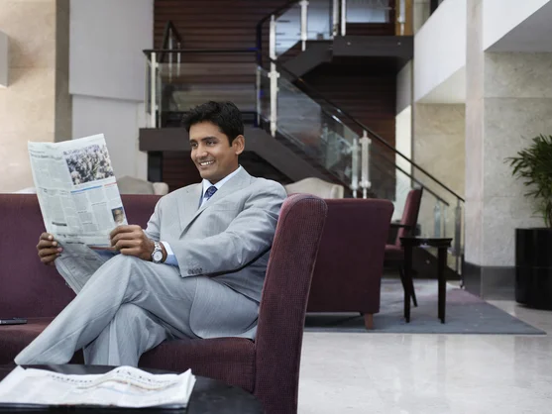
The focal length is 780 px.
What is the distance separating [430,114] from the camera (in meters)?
11.1

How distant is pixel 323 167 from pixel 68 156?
7.76 meters

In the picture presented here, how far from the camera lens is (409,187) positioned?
9380 mm

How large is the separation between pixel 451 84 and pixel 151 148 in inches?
154

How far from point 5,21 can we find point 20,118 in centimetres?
133

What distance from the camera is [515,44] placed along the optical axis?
283 inches

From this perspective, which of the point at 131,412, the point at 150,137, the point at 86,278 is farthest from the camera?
the point at 150,137

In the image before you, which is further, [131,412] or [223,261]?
[223,261]

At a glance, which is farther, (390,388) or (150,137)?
(150,137)

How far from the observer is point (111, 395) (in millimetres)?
1538

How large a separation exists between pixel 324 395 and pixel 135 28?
9814mm

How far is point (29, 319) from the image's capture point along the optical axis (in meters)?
3.06

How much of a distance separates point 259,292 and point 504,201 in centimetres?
537

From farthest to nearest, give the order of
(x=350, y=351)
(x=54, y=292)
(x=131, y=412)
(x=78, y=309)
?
1. (x=350, y=351)
2. (x=54, y=292)
3. (x=78, y=309)
4. (x=131, y=412)

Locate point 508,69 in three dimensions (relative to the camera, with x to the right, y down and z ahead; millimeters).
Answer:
(2255, -1329, 7515)

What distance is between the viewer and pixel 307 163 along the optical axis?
1000 centimetres

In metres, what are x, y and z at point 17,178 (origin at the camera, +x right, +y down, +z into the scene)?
(-3.46, -0.38, 10.39)

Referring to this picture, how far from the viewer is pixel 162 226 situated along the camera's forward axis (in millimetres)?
2825

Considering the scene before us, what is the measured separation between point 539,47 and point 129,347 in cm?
617

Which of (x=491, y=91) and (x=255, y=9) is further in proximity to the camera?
(x=255, y=9)

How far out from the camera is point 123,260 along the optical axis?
2.28m

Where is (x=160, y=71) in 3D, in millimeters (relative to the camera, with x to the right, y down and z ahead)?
(-1557, -1817, 10433)

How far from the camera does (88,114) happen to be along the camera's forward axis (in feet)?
37.9
